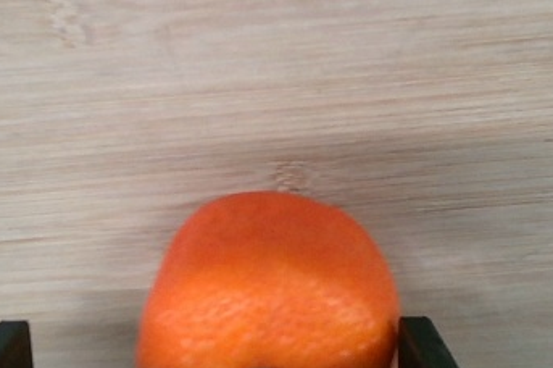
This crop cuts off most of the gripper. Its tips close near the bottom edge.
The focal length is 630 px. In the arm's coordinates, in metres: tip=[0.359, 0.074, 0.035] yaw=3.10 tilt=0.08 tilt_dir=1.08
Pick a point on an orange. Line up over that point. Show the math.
Orange: pixel (268, 334)
Spot straight below the gripper: (217, 359)
Offset right in the picture ≈ 0.014 m
Offset up in the picture ≈ 0.021 m
Picture right, in the arm's axes = (cos(yaw), sin(yaw)) = (cos(3.10), sin(3.10)) = (-0.999, 0.042)
Picture up, in the arm's axes = (-sin(yaw), cos(yaw)) = (-0.042, -0.999)
Move = offset right * picture right + offset up * picture up = 0.014 * (-0.999, 0.042) + 0.021 * (-0.042, -0.999) = (-0.015, -0.020) m
Target = tip + move = (0.359, 0.074) + (-0.015, -0.020) = (0.344, 0.054) m
Distance to move = sqrt((-0.015)^2 + (-0.020)^2) = 0.025 m
Lined up before moving (within 0.02 m)? 0.025 >= 0.02, so no
